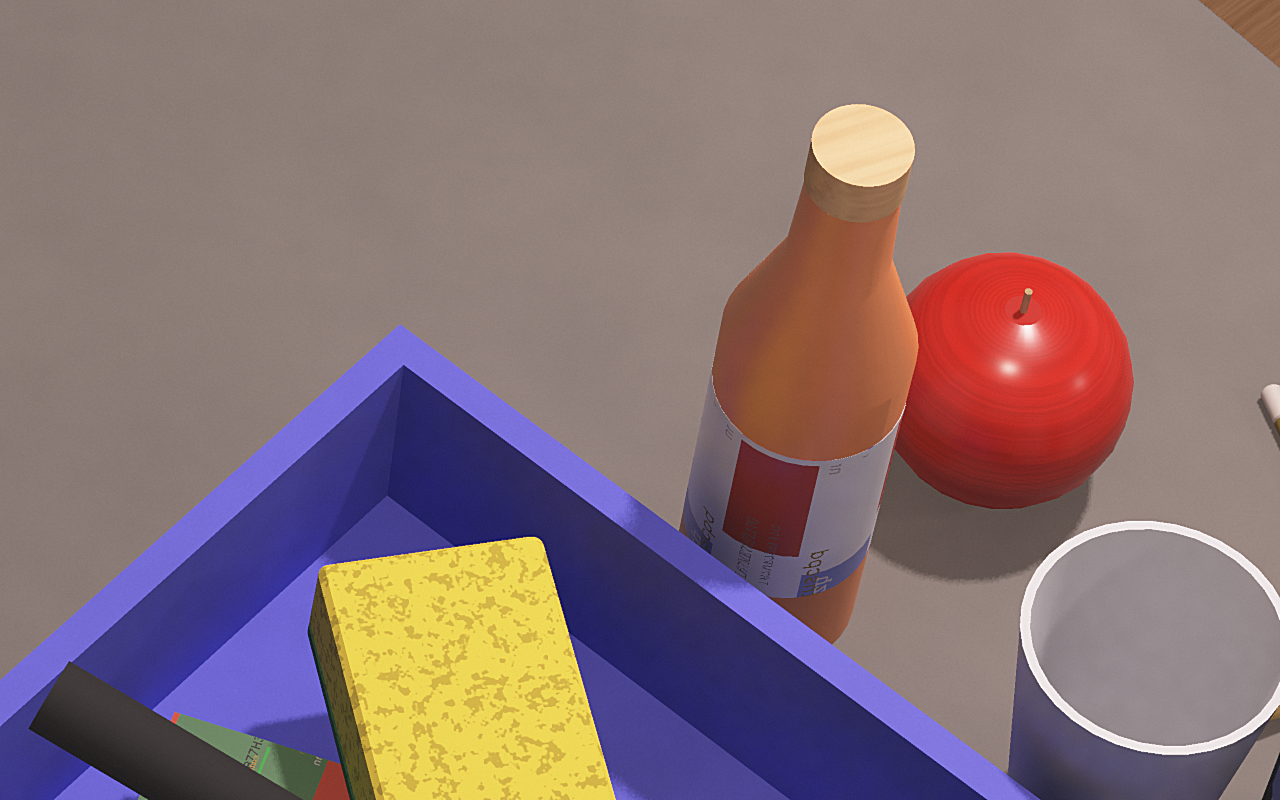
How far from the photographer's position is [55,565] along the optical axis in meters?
1.751

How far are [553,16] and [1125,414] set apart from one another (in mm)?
264

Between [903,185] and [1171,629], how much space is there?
197 mm

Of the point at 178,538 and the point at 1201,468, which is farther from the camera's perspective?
the point at 1201,468

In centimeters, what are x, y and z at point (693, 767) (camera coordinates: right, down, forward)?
(1.7, 11.5, 172.9)

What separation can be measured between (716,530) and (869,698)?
3.23 inches

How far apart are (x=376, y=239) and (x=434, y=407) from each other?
0.132 m

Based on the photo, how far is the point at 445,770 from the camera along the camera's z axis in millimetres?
1634

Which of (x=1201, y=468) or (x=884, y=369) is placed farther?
(x=1201, y=468)

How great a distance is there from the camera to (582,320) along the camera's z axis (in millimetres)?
1829

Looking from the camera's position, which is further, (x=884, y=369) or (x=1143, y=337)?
(x=1143, y=337)

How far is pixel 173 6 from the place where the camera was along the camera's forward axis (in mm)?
1888

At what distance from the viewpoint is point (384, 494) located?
1774mm

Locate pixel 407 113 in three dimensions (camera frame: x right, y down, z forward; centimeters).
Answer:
(-7.9, -9.7, 187.2)

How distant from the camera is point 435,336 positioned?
181.9 cm

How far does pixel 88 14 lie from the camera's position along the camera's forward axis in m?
1.882

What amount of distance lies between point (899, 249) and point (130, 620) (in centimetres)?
33.4

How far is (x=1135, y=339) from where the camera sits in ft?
6.068

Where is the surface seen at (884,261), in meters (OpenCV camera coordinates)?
(0.072, -0.041, 1.617)

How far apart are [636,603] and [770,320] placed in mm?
123

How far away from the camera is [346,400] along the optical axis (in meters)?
1.708
